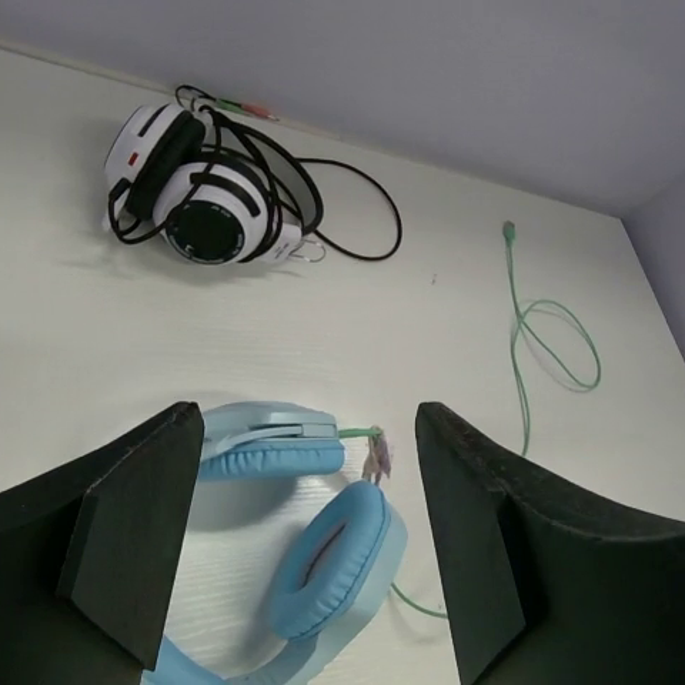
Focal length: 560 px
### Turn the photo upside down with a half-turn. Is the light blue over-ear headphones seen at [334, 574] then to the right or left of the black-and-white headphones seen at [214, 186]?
left

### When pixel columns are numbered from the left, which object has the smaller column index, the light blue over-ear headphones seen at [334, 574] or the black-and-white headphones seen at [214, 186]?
the black-and-white headphones

